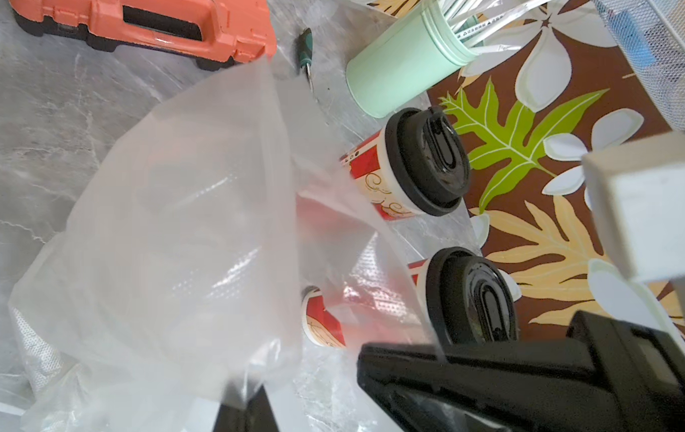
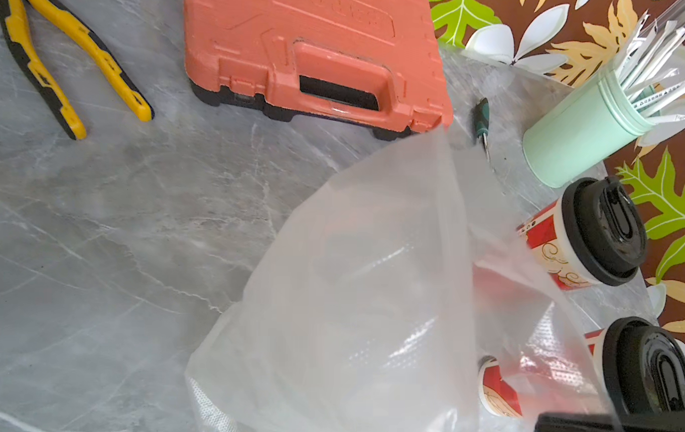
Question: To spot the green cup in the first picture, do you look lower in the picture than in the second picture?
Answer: no

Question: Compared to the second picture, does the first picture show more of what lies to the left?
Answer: no

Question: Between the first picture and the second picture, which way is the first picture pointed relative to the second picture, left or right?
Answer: right

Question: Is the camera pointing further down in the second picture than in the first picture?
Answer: no

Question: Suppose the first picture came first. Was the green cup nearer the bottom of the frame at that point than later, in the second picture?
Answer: no

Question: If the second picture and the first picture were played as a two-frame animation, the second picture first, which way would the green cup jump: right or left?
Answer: left

